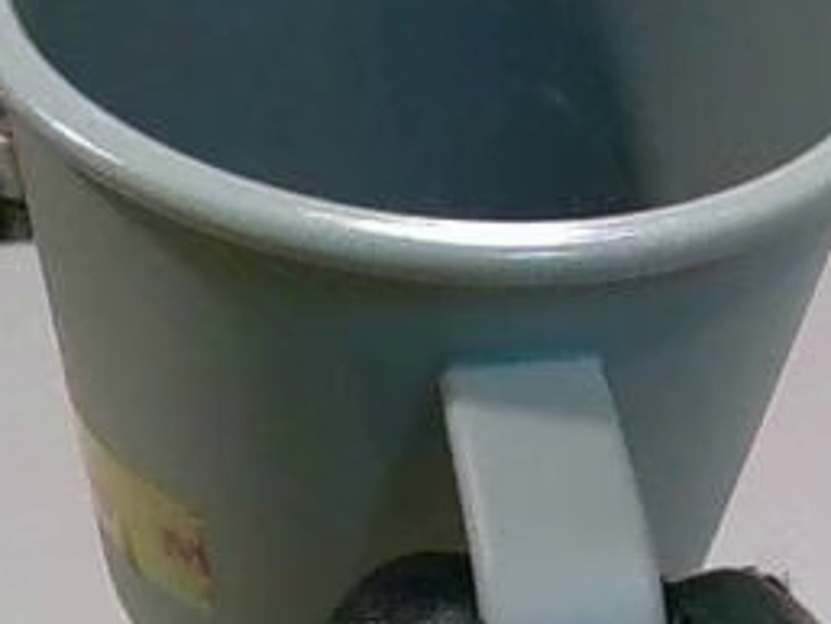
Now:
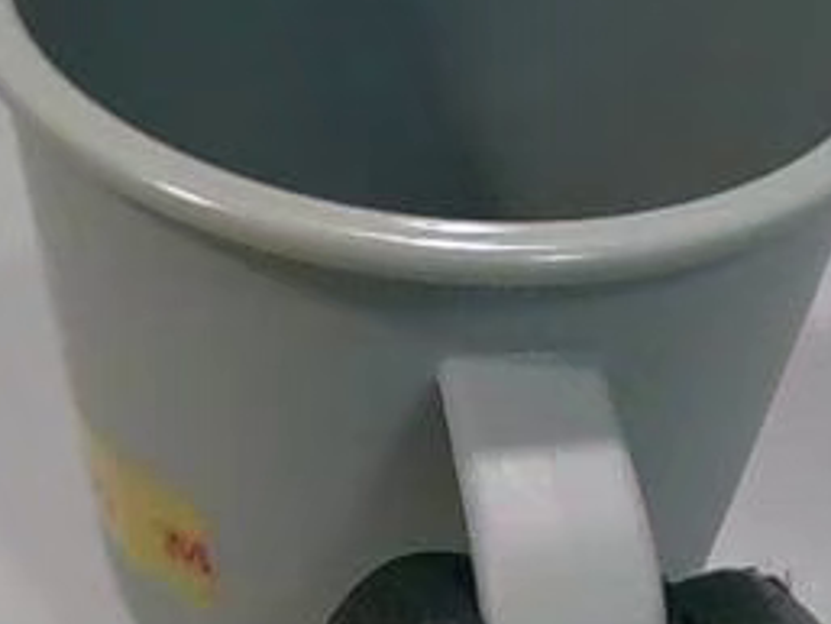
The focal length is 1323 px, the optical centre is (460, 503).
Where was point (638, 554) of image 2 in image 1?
moved
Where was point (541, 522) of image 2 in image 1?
moved
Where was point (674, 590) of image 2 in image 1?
on the gripper
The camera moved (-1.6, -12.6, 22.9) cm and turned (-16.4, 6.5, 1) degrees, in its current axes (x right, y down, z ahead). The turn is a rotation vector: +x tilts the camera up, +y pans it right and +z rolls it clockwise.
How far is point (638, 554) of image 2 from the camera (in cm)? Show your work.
Same point in image 1: it moved, so can't triangulate
Depth: about 8.2 cm
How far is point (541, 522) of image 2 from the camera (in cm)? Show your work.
Same point in image 1: it moved, so can't triangulate
Depth: about 8.3 cm
